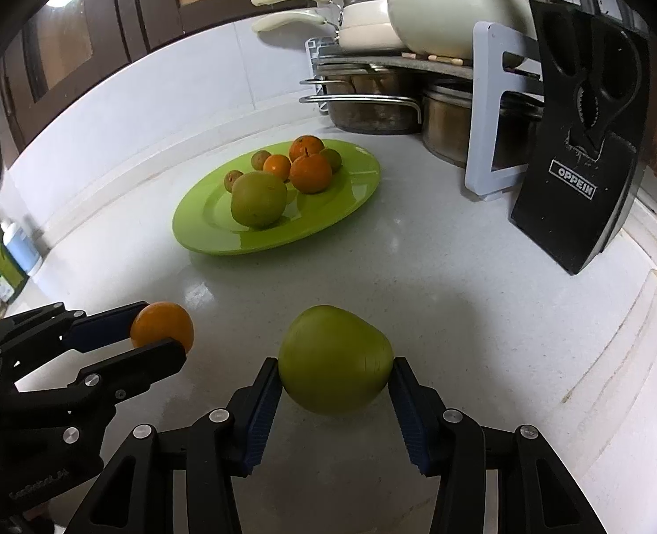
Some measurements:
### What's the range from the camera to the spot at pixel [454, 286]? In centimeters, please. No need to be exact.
approx. 17 centimetres

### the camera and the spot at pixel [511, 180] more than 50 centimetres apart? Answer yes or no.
no

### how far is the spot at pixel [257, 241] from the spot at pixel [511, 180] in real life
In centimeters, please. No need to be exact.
approx. 25 centimetres

